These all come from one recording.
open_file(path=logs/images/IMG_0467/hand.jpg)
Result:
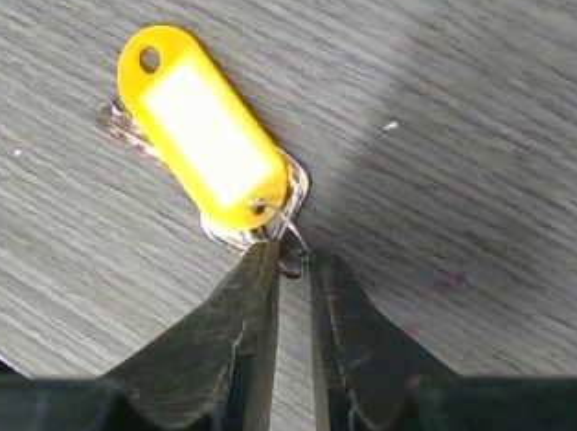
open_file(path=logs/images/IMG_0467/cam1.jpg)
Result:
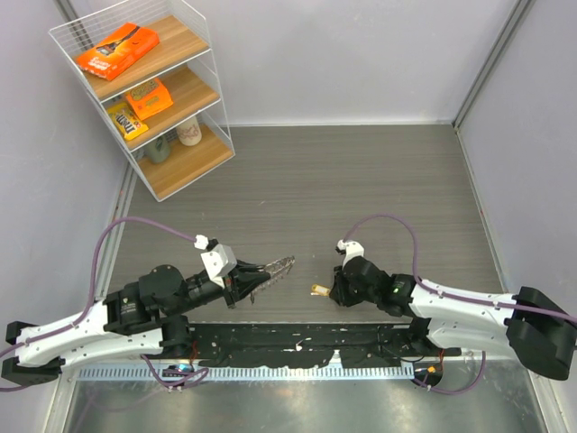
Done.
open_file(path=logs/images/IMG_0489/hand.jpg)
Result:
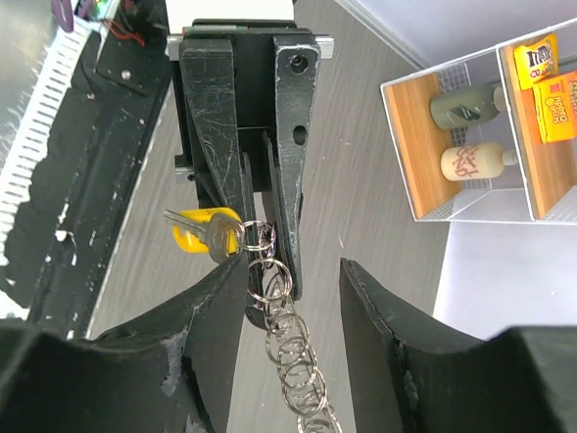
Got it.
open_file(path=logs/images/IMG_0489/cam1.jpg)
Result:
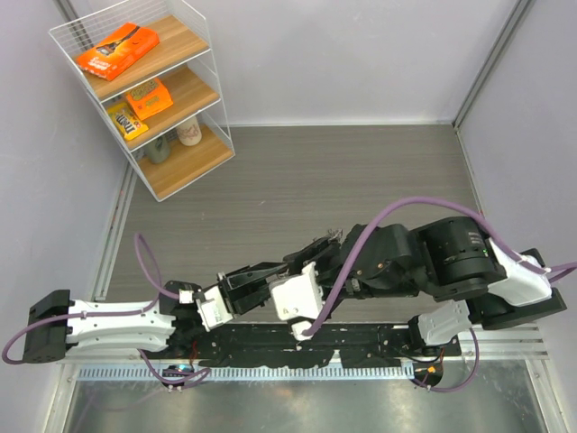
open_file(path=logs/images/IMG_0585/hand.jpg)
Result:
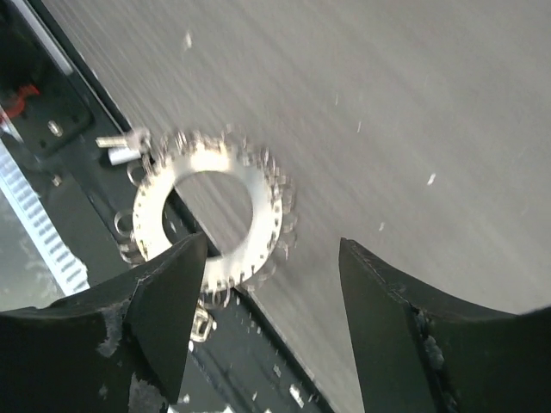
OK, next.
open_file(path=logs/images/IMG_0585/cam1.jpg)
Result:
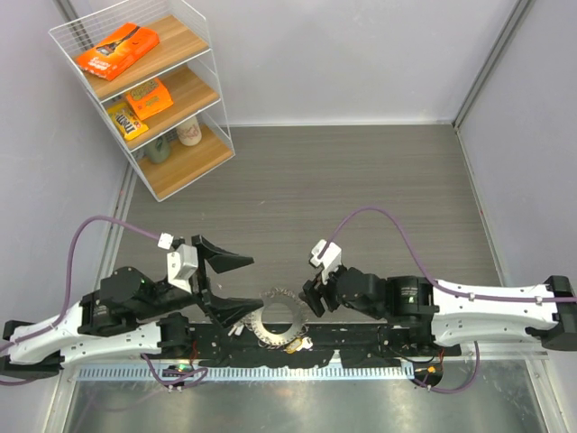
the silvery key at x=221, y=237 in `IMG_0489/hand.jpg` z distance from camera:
7.2 inches.
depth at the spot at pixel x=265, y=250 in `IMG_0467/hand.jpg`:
5.7 inches.
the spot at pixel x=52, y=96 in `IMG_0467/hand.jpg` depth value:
6.5 inches.
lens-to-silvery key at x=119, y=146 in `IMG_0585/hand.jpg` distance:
12.9 inches.
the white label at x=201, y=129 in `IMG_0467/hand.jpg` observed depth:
5.9 inches.
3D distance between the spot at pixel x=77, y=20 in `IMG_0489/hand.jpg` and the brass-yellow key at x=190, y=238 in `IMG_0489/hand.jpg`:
16.7 inches.
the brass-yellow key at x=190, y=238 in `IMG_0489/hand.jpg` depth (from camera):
7.8 inches.
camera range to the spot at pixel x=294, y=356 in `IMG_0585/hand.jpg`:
11.2 inches.
